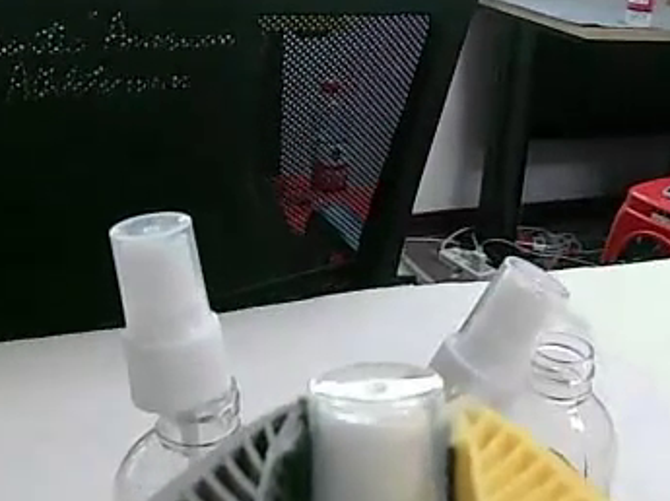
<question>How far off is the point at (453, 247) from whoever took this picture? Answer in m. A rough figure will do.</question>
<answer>2.44 m</answer>
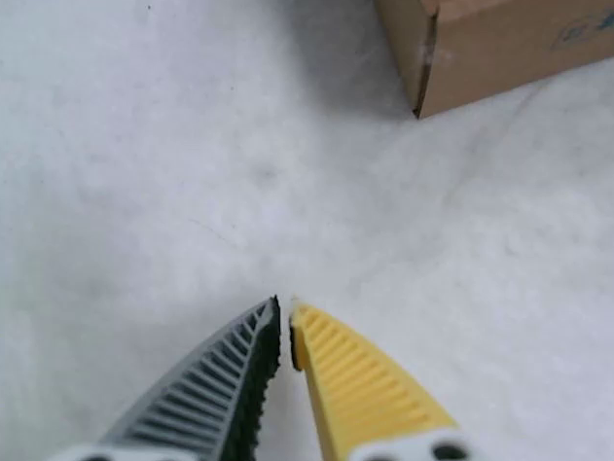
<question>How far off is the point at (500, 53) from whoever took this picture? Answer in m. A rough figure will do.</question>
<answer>0.13 m</answer>
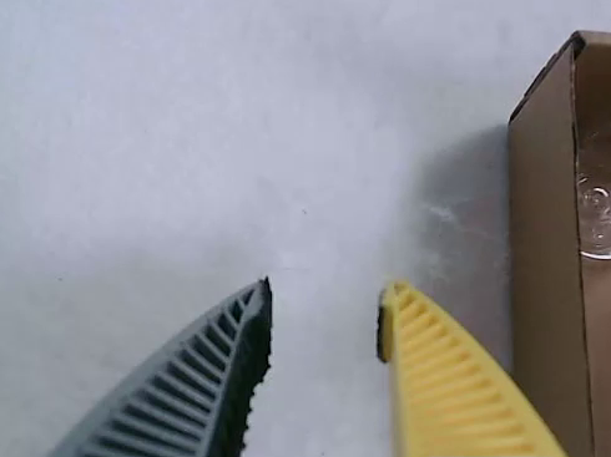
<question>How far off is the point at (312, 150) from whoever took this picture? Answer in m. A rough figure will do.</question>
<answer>0.20 m</answer>
